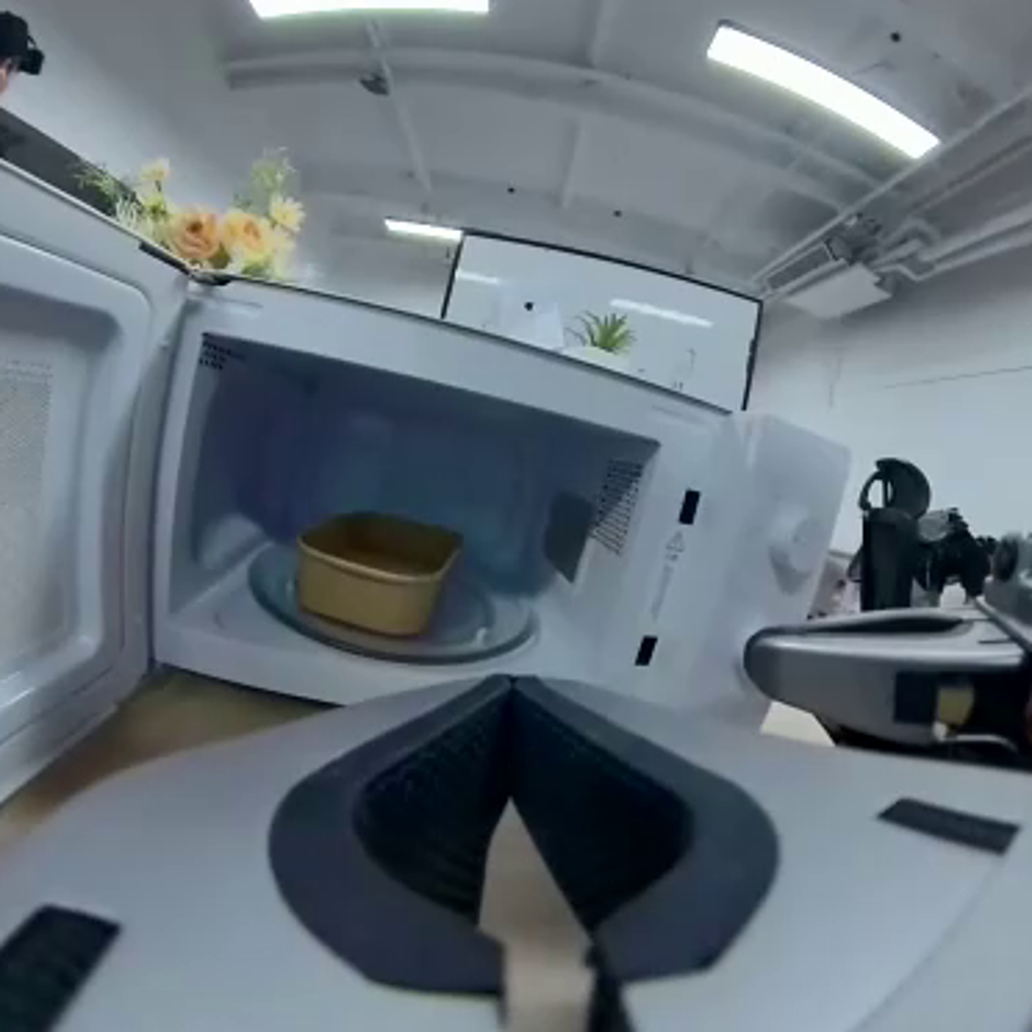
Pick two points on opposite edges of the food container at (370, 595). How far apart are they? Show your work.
Real span ≈ 9.8 cm
Edge pixels: (299, 552), (439, 588)
Span in the image = √((439 − 299)² + (588 − 552)²) = 145 px
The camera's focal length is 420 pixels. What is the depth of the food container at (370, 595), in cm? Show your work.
Distance = focal length × real span / span in the image = 420 × 9.8 / 145 = 28.4 cm
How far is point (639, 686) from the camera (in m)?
0.268
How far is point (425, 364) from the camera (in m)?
0.217
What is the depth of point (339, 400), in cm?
44.3
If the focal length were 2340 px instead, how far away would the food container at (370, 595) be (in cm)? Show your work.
Distance = focal length × real span / span in the image = 2340 × 9.8 / 145 = 158.2 cm
